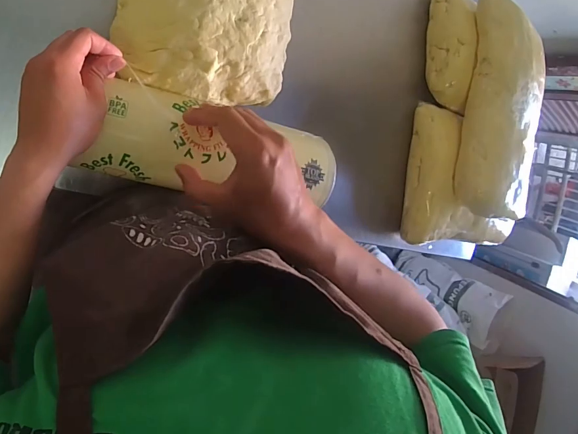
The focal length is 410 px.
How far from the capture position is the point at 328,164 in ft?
1.492

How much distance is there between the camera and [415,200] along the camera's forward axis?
2.024 ft

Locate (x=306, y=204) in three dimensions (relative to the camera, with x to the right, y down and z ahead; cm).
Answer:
(1.6, -1.0, 35.3)

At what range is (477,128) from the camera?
56.2 centimetres

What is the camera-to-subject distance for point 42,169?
26.7 centimetres

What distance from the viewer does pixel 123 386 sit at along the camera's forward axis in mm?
181

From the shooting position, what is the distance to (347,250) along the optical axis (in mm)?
370

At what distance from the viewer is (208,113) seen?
1.088 feet

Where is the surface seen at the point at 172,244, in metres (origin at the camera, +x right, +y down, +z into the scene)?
(-0.088, 0.022, 0.299)

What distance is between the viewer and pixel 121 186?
44.1cm

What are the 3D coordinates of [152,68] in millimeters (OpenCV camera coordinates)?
(-130, -148, 367)

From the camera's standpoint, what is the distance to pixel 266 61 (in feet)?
1.353
